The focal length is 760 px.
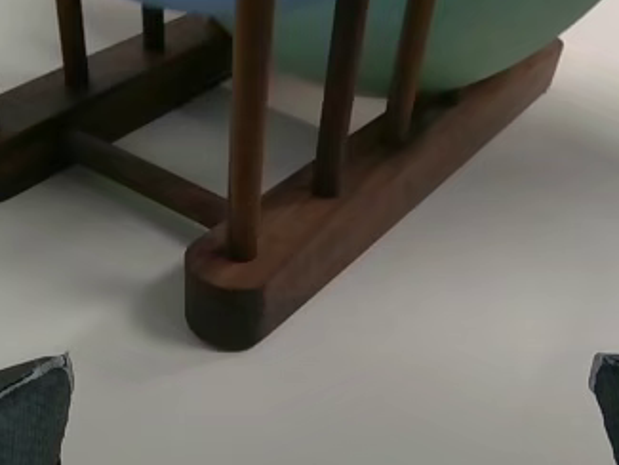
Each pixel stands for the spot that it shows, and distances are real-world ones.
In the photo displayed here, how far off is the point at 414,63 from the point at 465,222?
0.170 ft

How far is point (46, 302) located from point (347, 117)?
0.302 ft

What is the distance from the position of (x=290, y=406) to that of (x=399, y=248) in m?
0.07

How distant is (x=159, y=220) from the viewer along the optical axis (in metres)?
0.23

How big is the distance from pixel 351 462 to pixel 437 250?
3.39 inches

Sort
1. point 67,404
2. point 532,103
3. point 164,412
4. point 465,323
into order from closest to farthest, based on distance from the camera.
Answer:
point 67,404, point 164,412, point 465,323, point 532,103

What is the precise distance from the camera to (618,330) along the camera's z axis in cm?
20.6

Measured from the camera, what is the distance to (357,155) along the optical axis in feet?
0.78

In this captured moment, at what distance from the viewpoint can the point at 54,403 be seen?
3.65 inches

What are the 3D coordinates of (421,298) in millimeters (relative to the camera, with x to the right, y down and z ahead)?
(31, 18, 209)

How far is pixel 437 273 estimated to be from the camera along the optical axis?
0.22 metres

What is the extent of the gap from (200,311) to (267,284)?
0.058ft

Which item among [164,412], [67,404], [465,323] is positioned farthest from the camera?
[465,323]

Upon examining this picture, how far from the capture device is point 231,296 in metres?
0.18

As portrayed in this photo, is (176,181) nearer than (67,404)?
No

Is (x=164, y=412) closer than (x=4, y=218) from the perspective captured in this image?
Yes

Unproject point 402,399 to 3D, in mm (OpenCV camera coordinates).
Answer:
(22, 40, 177)

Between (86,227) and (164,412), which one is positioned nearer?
(164,412)

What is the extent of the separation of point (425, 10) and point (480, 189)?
69mm

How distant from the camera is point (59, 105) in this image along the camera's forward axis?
0.24 meters

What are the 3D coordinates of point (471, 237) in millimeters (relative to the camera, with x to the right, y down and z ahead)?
(50, 2, 236)

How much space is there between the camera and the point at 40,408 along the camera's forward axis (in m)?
0.09

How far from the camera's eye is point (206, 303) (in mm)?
179
